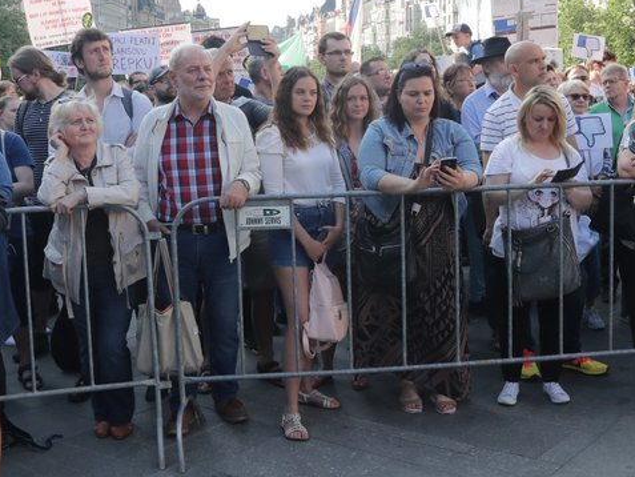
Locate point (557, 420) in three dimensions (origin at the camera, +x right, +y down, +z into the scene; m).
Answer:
(1.37, 1.03, 5.04)

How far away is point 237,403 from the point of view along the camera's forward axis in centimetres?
531

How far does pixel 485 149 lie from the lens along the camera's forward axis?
6103 mm

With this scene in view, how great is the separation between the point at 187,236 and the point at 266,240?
59 cm

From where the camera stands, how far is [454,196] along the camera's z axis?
5.02 meters

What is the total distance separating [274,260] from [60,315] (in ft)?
4.45

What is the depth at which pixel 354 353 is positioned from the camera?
5.37 metres

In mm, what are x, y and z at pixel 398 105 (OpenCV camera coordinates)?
(483, -786, 5197)

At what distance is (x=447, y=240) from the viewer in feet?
16.9

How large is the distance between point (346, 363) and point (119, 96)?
8.09ft

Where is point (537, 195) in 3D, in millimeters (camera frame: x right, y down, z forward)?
(1296, -254, 5148)

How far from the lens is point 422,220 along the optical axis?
5079mm

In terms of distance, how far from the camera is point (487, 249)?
596cm

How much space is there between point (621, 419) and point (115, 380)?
2.86 m

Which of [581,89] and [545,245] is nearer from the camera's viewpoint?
[545,245]

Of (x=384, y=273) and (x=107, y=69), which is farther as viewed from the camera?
(x=107, y=69)

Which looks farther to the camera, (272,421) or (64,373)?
(64,373)

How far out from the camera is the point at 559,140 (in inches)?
205

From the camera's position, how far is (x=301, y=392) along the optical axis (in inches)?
217

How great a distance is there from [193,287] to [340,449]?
1.23m

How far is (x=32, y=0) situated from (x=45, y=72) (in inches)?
328
